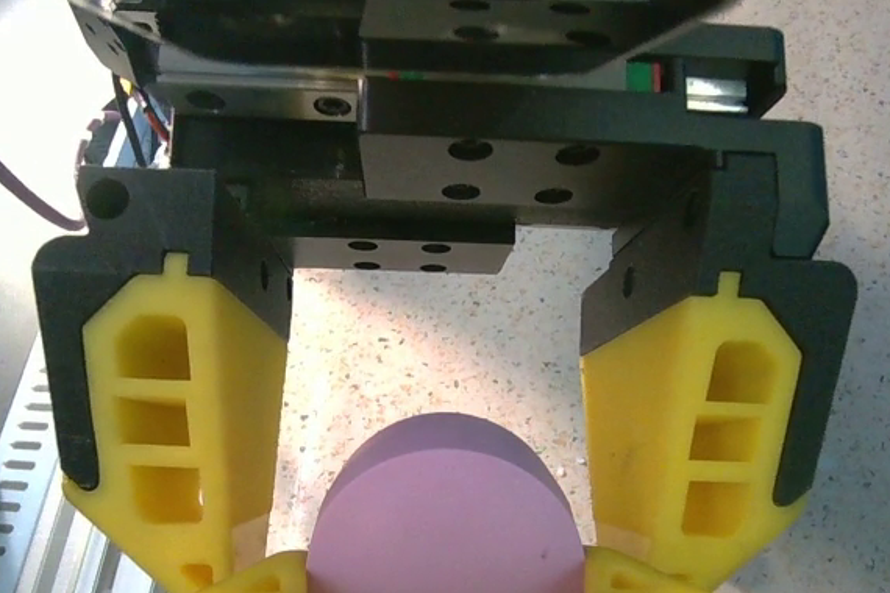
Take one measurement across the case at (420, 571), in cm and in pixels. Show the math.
Real span ≈ 3.7 cm
Edges: (308, 571), (583, 571)
Span in pixels = 583 - 308 = 275 px
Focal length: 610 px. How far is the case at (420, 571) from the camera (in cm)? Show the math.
Distance = focal length × real span / span in pixels = 610 × 3.7 / 275 = 8.2 cm
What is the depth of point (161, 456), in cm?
9.2
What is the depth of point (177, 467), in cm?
9.7
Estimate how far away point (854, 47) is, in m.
0.372
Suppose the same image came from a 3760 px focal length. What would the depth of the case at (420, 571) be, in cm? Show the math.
Distance = focal length × real span / span in pixels = 3760 × 3.7 / 275 = 50.6 cm
